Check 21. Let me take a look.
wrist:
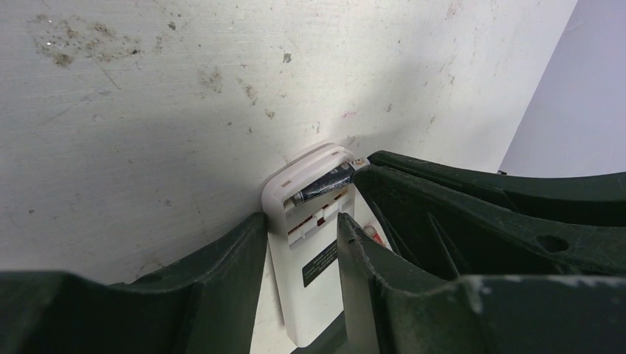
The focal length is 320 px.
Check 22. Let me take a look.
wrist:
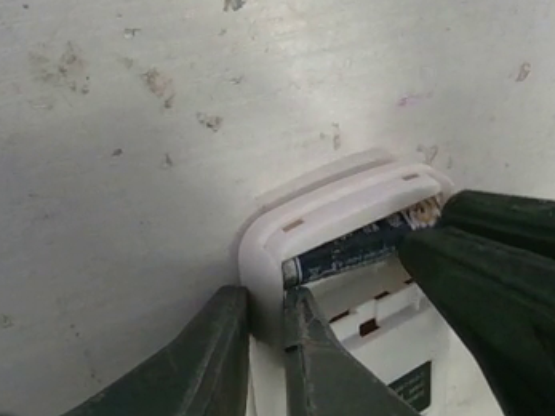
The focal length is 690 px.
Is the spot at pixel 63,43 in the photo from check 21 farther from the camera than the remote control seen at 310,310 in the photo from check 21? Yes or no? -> No.
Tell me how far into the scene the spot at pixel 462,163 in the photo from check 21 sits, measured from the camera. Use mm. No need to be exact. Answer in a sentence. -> It's 385 mm away.
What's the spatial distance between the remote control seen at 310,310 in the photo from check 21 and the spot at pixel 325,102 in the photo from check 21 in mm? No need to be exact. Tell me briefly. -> approx 125 mm
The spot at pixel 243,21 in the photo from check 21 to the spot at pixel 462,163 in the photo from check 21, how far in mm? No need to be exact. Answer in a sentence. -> I get 350 mm.
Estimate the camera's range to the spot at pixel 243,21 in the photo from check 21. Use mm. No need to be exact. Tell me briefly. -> Depth: 103 mm.
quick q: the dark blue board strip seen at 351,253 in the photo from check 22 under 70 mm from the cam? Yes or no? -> No.
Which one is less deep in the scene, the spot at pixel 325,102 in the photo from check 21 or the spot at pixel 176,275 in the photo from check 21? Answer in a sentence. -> The spot at pixel 176,275 in the photo from check 21 is nearer.
